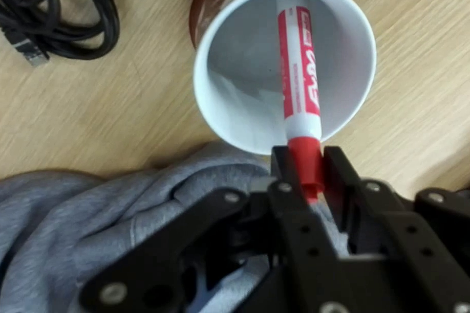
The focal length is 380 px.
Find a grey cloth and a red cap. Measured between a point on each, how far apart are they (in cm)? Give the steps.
Grey cloth: at (34, 241), depth ≈ 27.0 cm
Red cap: at (305, 159), depth ≈ 16.5 cm
Difference in the image plane ≈ 18.8 cm
Depth difference = 27.0 - 16.5 = 10.5 cm
Distance = √(difference in the image plane² + depth difference²) = √(18.8² + 10.5²) = 21.5 cm
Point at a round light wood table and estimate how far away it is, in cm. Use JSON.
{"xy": [137, 97], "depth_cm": 27.9}
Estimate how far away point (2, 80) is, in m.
0.26
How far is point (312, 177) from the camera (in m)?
0.16
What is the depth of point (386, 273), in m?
0.09
